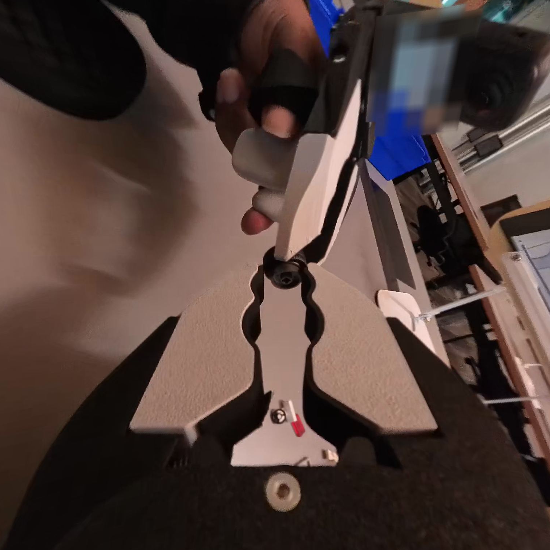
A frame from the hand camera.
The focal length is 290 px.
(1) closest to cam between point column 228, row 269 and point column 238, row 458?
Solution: Point column 238, row 458
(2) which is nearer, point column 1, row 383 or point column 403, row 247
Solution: Point column 1, row 383
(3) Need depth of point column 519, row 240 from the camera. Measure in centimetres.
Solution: Roughly 38.1 cm
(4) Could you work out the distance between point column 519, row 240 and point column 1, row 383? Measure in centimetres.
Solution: Roughly 52.2 cm
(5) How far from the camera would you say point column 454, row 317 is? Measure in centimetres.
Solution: Roughly 207.6 cm
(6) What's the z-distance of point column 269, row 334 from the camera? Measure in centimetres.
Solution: Roughly 25.5 cm
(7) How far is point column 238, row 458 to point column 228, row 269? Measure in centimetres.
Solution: Roughly 14.2 cm
